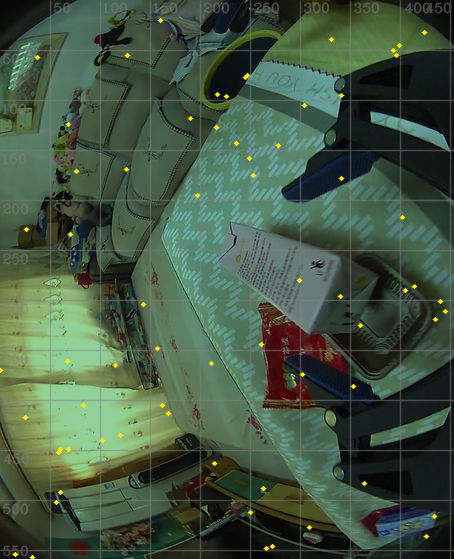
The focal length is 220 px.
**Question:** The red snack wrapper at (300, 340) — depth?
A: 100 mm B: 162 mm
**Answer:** B

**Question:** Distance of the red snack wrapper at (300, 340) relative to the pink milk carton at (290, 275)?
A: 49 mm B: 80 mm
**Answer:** B

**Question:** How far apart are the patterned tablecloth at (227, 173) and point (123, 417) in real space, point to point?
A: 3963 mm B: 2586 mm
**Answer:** B

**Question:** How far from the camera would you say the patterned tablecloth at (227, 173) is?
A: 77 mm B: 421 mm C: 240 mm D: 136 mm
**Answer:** C

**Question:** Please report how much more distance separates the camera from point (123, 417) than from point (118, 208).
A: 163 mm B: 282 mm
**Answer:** B

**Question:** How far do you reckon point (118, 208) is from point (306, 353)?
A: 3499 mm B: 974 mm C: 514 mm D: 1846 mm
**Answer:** D

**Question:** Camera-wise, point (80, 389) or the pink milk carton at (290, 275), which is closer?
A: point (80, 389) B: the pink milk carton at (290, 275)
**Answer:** B

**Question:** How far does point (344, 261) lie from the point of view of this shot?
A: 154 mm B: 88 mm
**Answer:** B

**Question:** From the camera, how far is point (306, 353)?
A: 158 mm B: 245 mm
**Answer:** A

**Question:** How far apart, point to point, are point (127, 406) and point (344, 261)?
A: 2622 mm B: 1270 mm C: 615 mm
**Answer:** A

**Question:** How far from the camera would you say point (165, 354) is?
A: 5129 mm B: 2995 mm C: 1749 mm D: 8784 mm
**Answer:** C

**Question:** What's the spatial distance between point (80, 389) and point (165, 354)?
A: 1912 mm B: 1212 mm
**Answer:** B

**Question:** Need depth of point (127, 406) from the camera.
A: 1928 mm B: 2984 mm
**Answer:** A

